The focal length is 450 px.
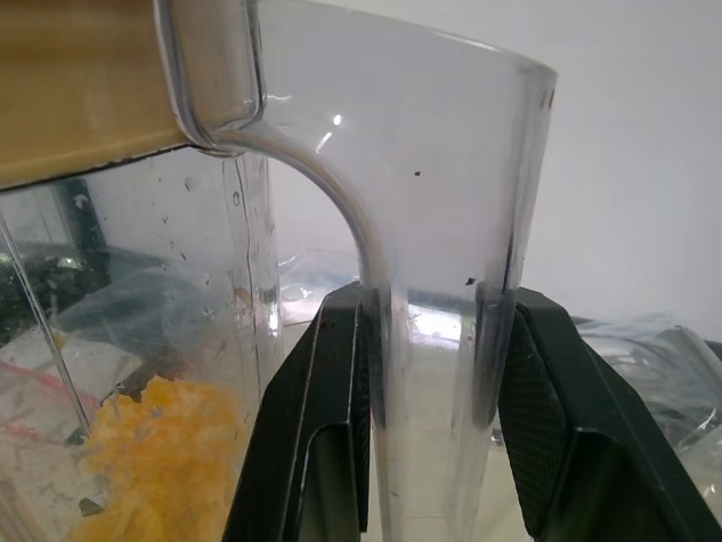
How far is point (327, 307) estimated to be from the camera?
0.077 meters

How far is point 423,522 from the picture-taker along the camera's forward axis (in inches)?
4.30

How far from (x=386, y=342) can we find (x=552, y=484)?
35 millimetres

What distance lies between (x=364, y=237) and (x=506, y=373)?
0.034 meters

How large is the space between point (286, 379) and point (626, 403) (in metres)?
0.048

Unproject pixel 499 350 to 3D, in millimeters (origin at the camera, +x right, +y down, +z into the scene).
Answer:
(25, 14, 81)

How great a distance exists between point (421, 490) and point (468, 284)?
5.2cm

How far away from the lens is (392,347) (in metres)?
0.085

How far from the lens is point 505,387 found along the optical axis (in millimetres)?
79

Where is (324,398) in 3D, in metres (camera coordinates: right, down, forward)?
(-0.005, 0.018, 0.063)

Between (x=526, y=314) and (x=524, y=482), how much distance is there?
2.7 centimetres

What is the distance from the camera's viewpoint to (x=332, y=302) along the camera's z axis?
0.078 meters

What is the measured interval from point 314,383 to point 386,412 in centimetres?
3.3

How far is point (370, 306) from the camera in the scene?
8.3 centimetres

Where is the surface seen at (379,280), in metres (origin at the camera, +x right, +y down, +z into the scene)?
(0.003, 0.002, 0.083)

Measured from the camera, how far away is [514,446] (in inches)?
3.00

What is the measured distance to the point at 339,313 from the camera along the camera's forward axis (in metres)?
0.075

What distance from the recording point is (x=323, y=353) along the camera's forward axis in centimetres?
6.9
